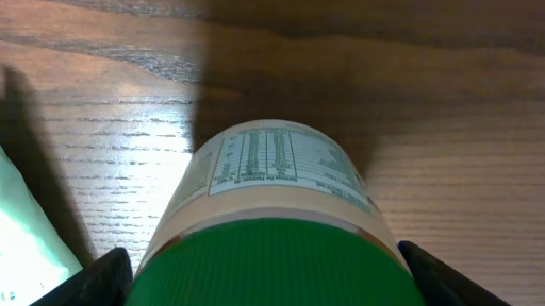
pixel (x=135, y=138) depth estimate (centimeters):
12.3
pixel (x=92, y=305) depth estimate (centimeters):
7.1
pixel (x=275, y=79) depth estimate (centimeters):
11.6
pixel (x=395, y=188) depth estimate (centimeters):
13.3
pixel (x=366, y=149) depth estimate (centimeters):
12.7
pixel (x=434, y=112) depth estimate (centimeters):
12.1
